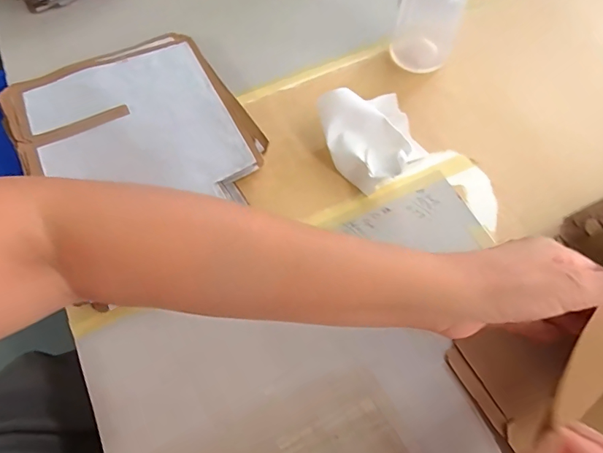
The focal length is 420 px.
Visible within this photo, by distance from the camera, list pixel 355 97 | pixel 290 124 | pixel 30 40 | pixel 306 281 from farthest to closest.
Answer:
pixel 30 40, pixel 290 124, pixel 355 97, pixel 306 281

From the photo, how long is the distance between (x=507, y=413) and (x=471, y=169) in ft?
0.724

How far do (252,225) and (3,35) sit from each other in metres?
0.441

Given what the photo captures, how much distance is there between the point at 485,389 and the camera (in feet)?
1.084

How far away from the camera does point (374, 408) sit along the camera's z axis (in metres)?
0.326

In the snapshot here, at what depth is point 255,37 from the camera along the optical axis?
19.94 inches

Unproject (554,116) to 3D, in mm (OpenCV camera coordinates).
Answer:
(274, -119, 454)

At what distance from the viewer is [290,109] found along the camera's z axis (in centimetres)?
44.3

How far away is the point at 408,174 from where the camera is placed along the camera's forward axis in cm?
41.7

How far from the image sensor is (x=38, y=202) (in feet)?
0.681

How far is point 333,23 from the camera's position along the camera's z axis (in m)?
0.521

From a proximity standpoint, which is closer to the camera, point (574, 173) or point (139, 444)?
point (139, 444)

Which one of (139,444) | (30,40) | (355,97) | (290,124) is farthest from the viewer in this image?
(30,40)

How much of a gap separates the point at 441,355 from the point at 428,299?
12.6 cm

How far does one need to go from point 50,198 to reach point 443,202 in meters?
0.325

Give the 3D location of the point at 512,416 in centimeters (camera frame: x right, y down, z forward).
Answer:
(16.1, 14.4, 31.9)

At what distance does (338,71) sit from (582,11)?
0.335 m

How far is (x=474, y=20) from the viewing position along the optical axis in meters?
0.511

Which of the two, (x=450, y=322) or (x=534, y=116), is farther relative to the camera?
(x=534, y=116)

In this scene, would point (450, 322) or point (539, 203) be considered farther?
point (539, 203)

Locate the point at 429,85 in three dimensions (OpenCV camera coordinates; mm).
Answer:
(143, -157, 466)

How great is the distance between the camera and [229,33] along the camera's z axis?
1.649 feet

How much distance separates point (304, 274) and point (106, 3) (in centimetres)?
47.9
